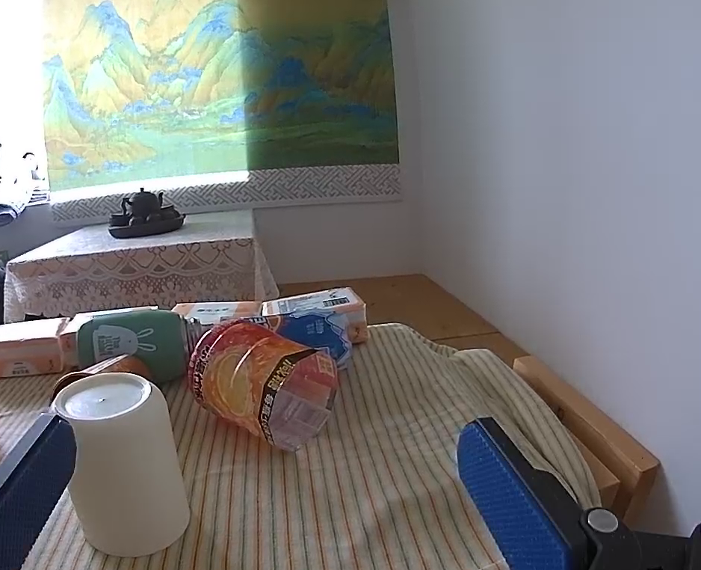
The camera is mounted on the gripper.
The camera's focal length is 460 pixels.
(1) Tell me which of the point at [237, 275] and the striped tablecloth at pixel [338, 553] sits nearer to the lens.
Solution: The striped tablecloth at pixel [338, 553].
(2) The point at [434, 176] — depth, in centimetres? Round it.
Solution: 179 centimetres.
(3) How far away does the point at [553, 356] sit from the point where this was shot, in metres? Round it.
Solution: 1.13 metres.
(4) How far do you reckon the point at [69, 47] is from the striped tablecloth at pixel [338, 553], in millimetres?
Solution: 2022 millimetres.
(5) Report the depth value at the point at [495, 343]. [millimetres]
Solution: 1318 millimetres.
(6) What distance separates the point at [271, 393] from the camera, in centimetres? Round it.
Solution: 31 centimetres.
